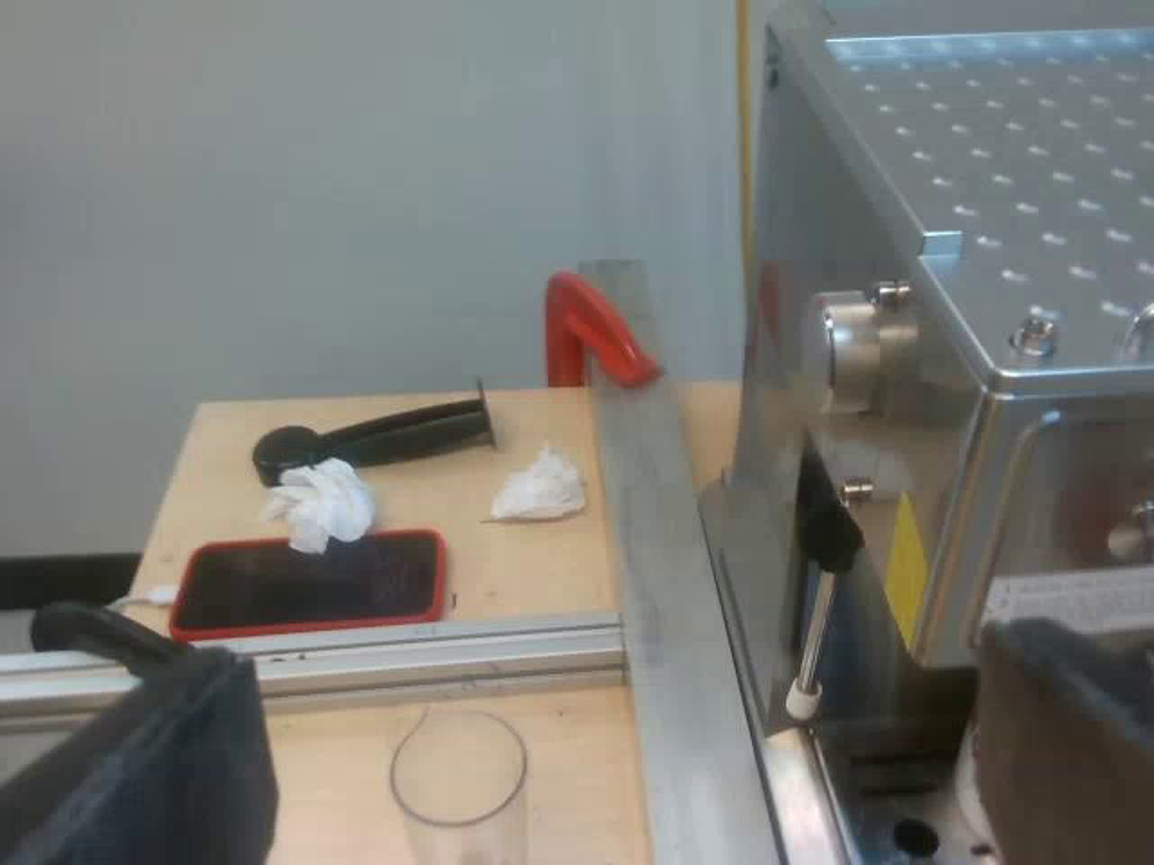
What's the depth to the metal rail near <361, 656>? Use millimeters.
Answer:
568 mm
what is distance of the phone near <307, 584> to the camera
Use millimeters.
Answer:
625 mm
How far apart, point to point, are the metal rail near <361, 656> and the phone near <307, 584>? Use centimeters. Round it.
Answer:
8 cm
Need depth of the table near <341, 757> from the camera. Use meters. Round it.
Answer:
0.55 m
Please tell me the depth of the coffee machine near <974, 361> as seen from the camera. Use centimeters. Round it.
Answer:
25 cm
